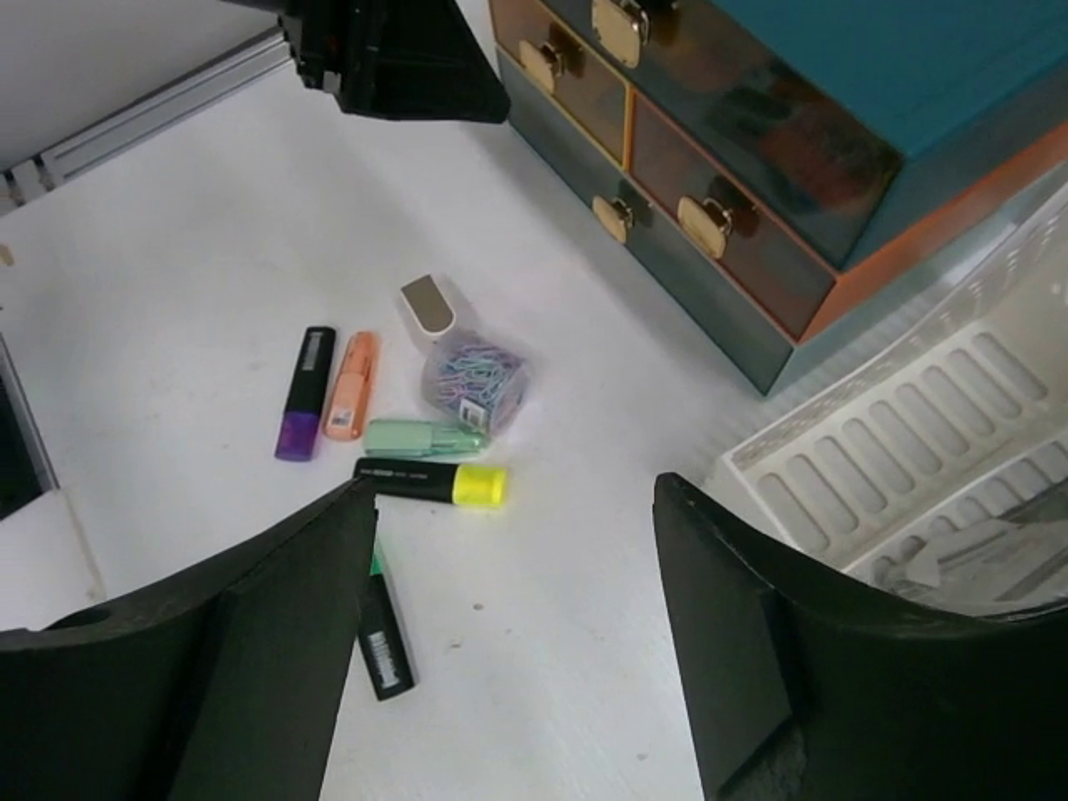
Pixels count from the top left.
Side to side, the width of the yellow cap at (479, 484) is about 3 cm.
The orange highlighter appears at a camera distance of 47 cm.
